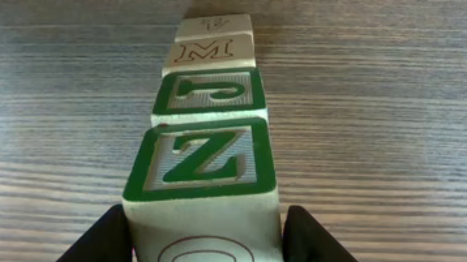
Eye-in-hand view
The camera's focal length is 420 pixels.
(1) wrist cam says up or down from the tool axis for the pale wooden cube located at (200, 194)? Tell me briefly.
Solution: Up, in the image.
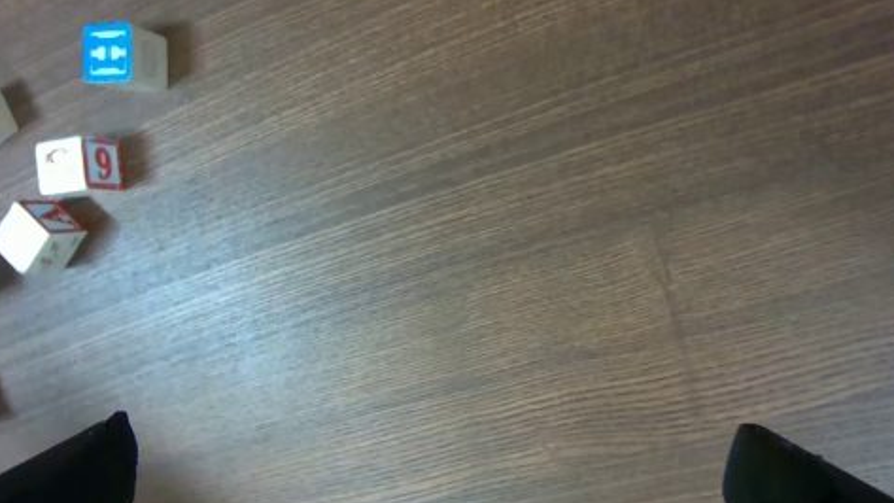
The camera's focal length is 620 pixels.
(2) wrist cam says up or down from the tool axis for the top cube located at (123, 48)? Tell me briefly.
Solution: Up, in the image.
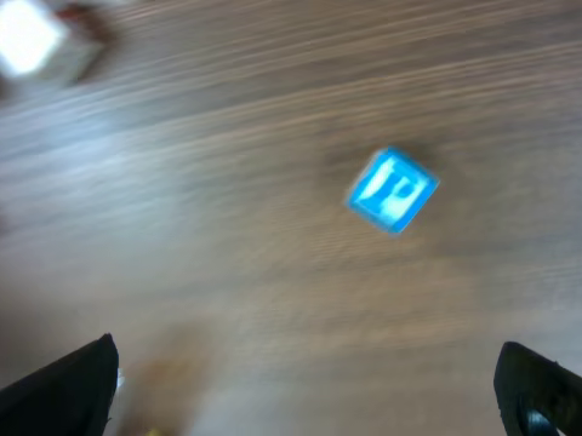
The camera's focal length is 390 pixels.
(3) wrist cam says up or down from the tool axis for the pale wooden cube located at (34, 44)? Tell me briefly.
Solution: Up, in the image.
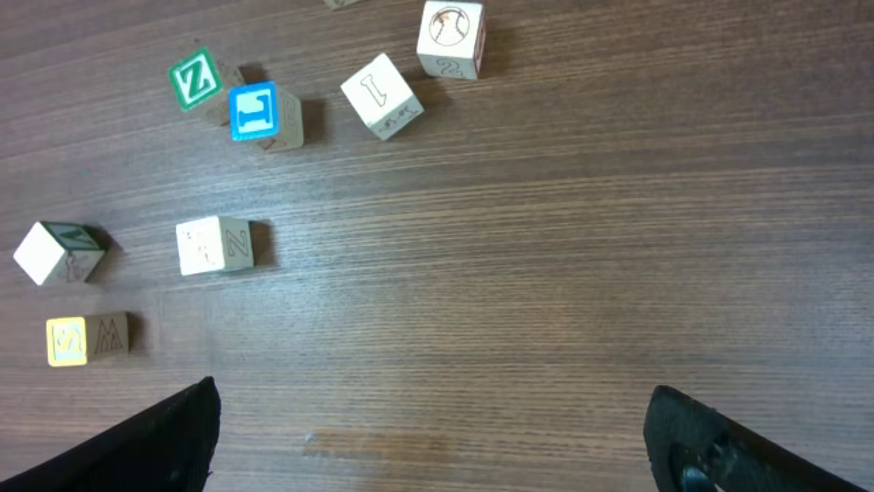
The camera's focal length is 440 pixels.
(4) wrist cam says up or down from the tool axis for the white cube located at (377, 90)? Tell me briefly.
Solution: Up, in the image.
